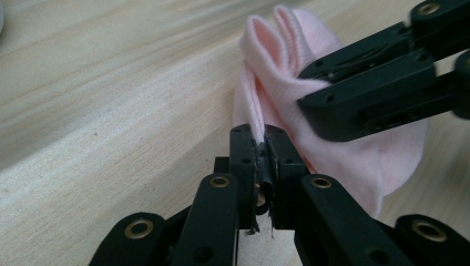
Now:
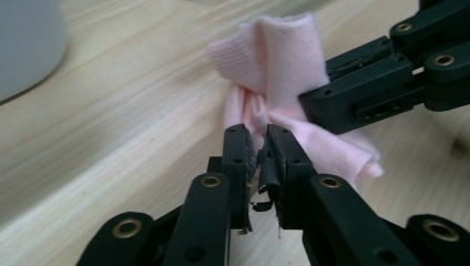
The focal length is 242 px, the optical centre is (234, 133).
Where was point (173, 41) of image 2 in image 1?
[134, 28]
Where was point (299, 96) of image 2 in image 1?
moved
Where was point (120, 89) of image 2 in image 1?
[66, 77]
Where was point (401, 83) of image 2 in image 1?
moved
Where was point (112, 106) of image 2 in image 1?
[54, 96]
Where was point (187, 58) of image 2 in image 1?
[148, 47]
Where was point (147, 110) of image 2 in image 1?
[95, 101]
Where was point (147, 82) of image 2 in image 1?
[99, 71]
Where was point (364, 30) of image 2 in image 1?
[348, 29]
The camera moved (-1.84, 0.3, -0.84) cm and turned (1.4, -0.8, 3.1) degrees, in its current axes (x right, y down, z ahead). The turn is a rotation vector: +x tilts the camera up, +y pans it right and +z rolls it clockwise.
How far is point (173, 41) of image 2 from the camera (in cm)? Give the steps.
Same point in image 1: (134, 28)
Lens distortion: small
Without the rotation = (134, 28) rotated by (-1.4, 0.8, -3.1) degrees = (134, 41)
Parallax in x = 134 - 173 = -39 px
Pixels from centre = 134 - 234 = -100 px
Depth = (focal length · move right - pixels from centre · move ahead) / parallax = (242 · (-1.84) - (-100) · (-0.84)) / (-39) = (-445.28 - 84) / (-39) = -529.28 / (-39) = 13.6 cm
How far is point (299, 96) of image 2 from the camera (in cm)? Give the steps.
Same point in image 1: it moved, so can't triangulate
Depth by eye ≈ 9.9 cm
